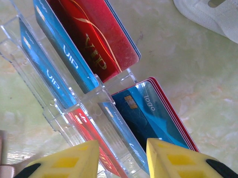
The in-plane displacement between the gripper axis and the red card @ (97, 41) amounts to 0.7 in left and 2.4 in up.
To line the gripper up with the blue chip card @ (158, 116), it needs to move 0.9 in right.
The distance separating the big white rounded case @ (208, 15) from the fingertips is 7.4 in.
